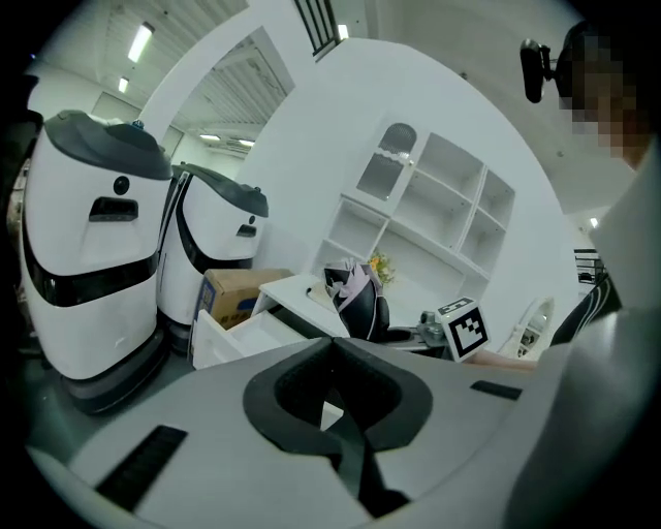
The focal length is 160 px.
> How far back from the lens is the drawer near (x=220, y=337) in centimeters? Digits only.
28.7
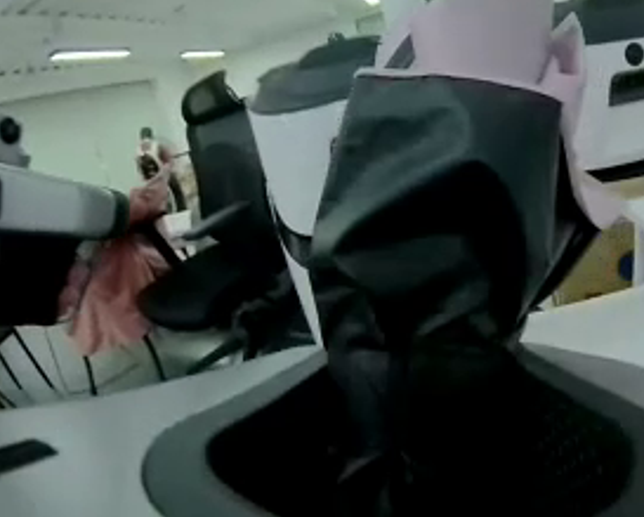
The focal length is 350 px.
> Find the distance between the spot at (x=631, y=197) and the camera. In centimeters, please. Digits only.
47.9
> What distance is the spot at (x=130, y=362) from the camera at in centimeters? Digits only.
200.5
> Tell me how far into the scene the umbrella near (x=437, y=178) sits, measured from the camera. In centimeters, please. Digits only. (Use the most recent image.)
7.7
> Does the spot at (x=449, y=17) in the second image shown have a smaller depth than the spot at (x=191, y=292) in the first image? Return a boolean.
True
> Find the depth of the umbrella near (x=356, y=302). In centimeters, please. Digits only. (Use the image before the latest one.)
22.8
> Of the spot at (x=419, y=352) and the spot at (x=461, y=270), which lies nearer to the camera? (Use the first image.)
spot at (x=419, y=352)
